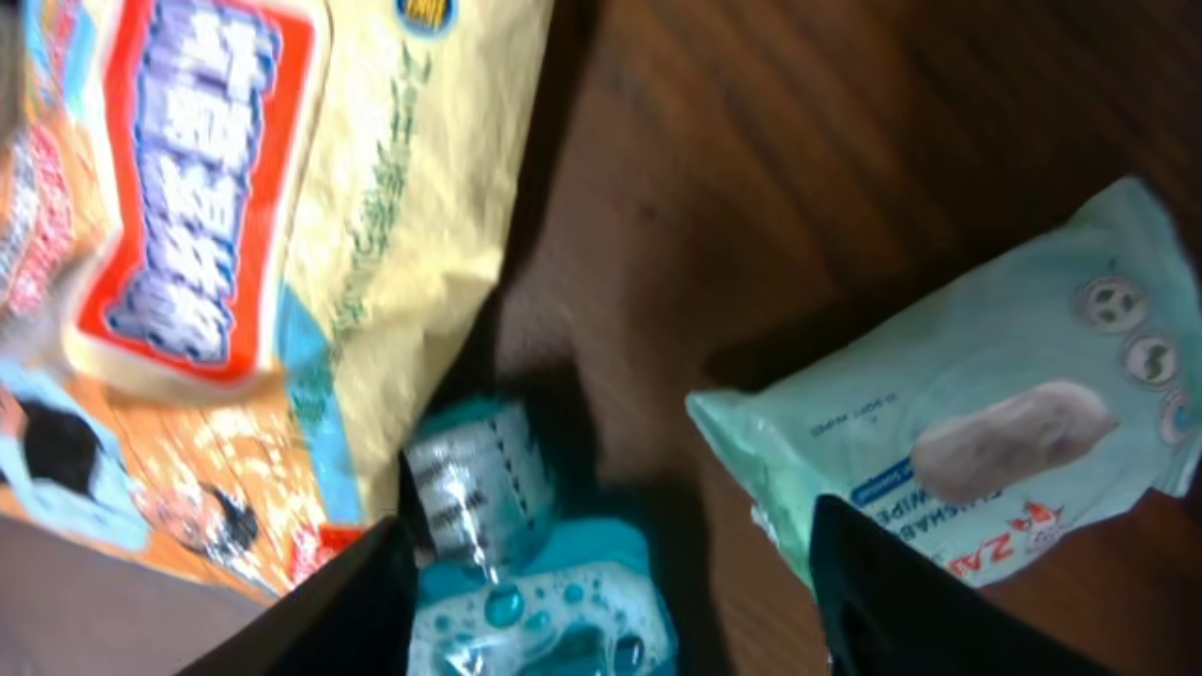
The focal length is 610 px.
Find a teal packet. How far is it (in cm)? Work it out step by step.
Position in the image: (990, 423)
Opposite edges: (921, 300), (1045, 549)
Apparent size = sqrt((1045 - 921)^2 + (549 - 300)^2) = 278 px
Real size: about 6.8 cm
Depth = focal length * real size / apparent size = 610 * 6.8 / 278 = 14.9 cm
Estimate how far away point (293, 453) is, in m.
0.145
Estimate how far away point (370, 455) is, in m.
0.150
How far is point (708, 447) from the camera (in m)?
0.176
